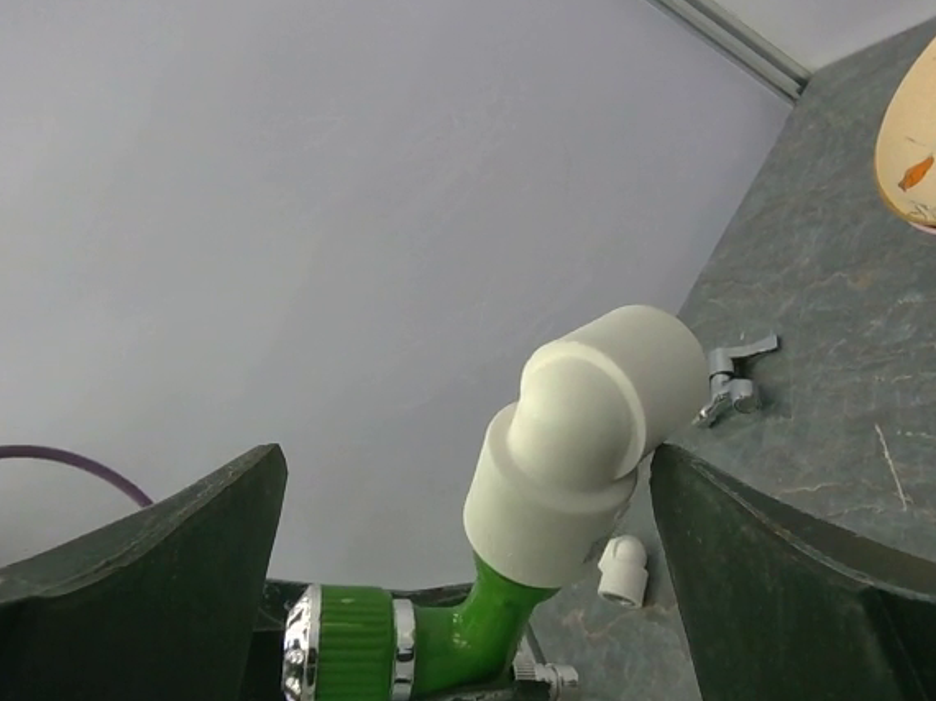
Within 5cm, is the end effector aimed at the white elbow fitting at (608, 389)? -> Yes
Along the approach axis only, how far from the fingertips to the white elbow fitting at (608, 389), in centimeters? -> 0.7
